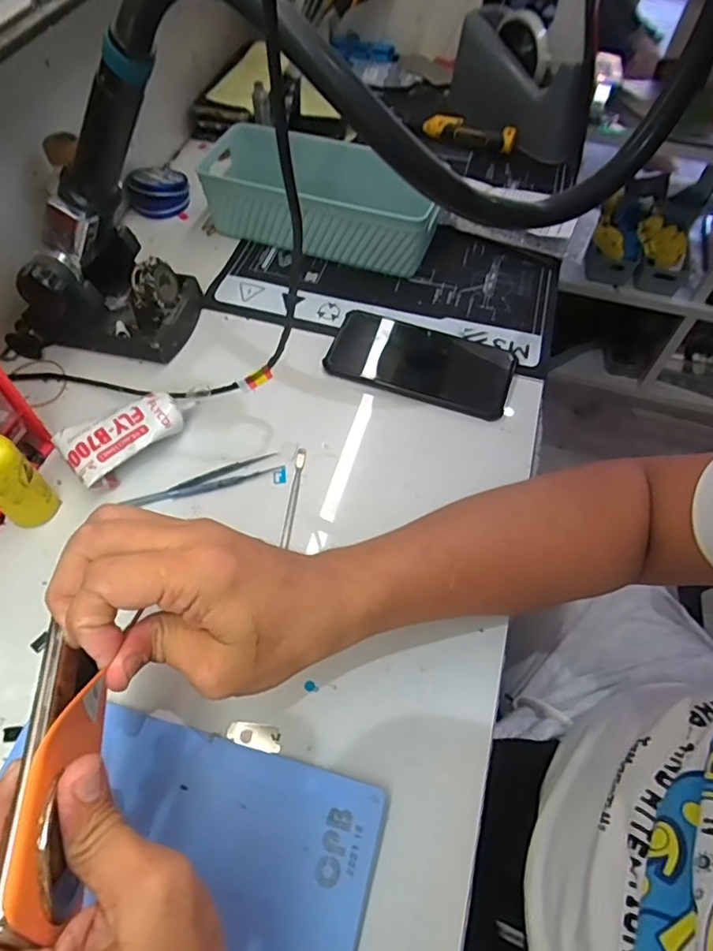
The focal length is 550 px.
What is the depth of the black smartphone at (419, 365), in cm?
50.7
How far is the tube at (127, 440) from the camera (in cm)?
44.8
